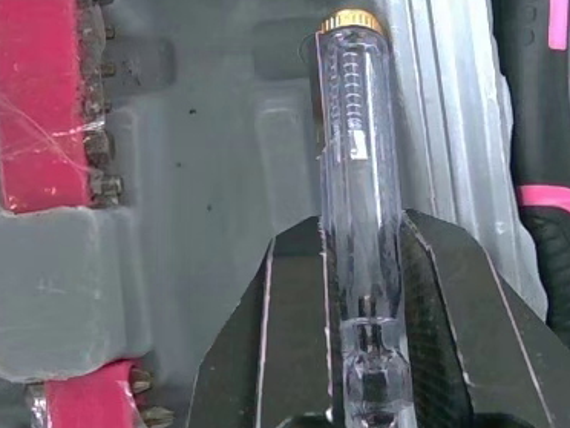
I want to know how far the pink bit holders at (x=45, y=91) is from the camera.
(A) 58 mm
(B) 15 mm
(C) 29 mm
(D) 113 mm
(D)
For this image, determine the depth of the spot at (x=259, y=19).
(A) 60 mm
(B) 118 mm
(B)
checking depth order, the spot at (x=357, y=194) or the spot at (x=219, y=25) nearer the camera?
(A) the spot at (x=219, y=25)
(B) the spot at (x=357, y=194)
(B)
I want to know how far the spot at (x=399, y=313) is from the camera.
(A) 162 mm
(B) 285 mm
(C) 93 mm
(C)
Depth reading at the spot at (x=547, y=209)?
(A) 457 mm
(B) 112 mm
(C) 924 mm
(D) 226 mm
(B)
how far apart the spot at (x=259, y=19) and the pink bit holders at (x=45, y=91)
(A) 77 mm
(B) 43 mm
(B)
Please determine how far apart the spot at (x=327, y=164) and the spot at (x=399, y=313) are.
28 mm.
